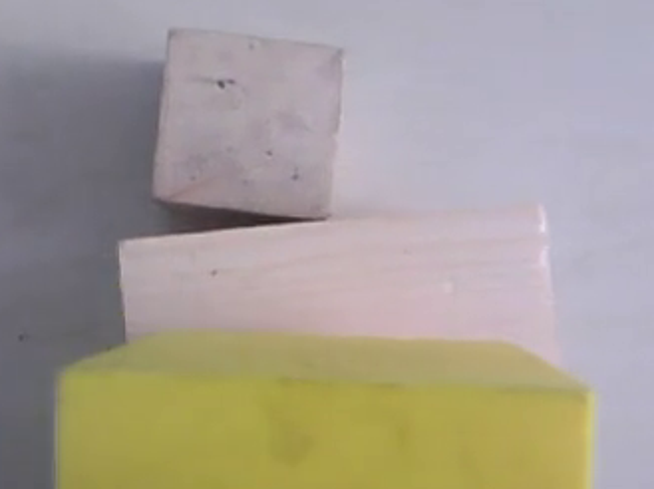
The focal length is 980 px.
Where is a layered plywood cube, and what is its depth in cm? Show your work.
Pixel: (251, 106)
Edge pixels: (162, 114), (336, 134)
Span in the image = √((336 - 162)² + (134 - 114)²) = 175 px
Real span ≈ 3.8 cm
Distance = focal length × real span / span in the image = 980 × 3.8 / 175 = 21.3 cm
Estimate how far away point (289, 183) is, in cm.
21.6
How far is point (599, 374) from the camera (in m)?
0.27
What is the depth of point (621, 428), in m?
0.27
